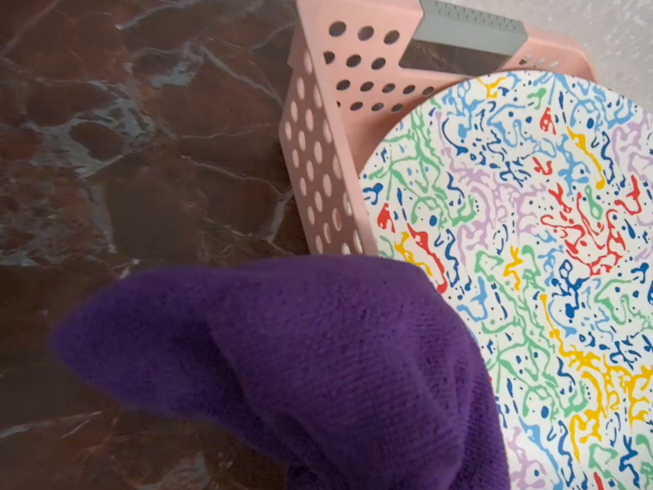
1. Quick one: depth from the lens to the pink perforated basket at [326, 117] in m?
0.151 metres
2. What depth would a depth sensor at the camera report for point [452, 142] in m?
0.221 metres
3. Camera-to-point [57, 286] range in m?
0.174 metres
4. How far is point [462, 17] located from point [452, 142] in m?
0.061 metres
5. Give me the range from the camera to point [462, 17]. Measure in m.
0.193 metres
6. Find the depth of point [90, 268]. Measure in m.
0.179 metres
